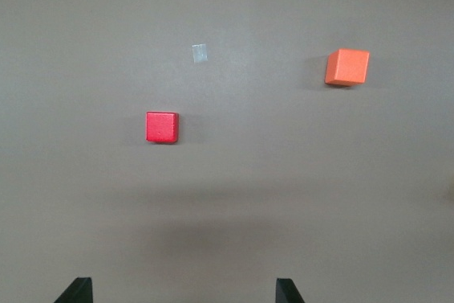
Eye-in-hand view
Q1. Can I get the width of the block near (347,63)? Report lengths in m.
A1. approx. 0.060 metres

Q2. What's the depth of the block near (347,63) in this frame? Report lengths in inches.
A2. approx. 19.2 inches

